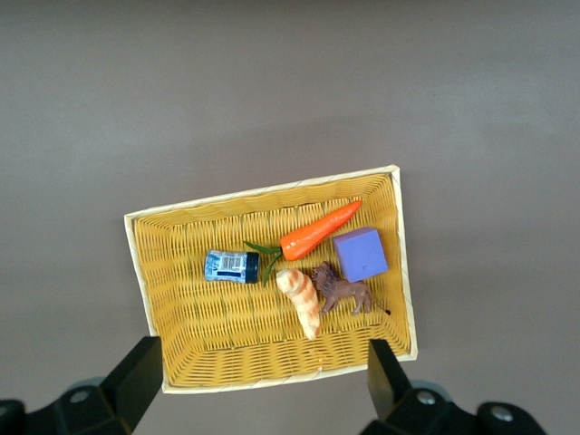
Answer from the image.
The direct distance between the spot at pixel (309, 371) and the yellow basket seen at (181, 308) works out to 224 millimetres.
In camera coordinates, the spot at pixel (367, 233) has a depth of 496 millimetres.
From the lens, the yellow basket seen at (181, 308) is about 563 millimetres away.
